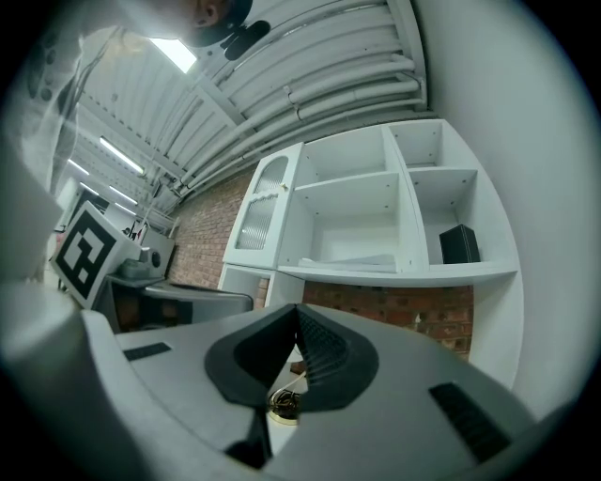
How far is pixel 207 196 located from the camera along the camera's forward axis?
200.2cm

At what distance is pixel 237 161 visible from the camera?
1.538m

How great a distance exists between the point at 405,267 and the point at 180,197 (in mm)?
3790

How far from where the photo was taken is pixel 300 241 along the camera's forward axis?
0.587 metres

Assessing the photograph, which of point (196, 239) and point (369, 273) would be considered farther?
point (196, 239)

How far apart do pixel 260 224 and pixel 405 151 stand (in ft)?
2.520

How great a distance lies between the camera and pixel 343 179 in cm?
45.8

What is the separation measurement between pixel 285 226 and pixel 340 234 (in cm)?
27.7

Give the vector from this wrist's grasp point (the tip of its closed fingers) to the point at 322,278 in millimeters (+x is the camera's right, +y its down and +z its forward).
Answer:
(84, 87, 343)

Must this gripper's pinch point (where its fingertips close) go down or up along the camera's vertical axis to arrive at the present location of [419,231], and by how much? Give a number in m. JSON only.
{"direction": "up", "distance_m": 0.064}

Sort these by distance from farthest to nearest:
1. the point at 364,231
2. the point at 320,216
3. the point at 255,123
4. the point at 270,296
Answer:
the point at 255,123 > the point at 320,216 > the point at 364,231 > the point at 270,296

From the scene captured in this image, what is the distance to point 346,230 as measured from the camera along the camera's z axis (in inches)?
24.81

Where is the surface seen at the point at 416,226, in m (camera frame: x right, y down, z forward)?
(0.293, -0.022, 0.294)

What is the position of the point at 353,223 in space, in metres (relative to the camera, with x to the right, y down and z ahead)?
(0.252, -0.059, 0.628)

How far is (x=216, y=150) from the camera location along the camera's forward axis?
1415mm

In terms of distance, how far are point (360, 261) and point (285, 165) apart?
21.74 inches

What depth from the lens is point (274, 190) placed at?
58.3cm

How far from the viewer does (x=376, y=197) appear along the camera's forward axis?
19.51 inches

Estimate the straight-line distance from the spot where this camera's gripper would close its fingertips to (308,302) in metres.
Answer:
0.594

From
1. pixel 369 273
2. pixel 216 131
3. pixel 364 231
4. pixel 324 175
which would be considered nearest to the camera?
pixel 369 273

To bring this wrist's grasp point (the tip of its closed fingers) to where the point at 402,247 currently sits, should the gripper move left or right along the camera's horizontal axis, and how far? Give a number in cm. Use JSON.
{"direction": "right", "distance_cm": 35.8}

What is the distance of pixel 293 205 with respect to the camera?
0.545 meters

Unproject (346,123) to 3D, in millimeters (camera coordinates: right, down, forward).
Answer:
(421, -1002, 1036)

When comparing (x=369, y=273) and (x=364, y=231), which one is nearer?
(x=369, y=273)

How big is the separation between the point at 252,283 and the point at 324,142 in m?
0.793

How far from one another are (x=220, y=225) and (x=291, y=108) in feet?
4.595

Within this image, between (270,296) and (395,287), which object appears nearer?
(270,296)
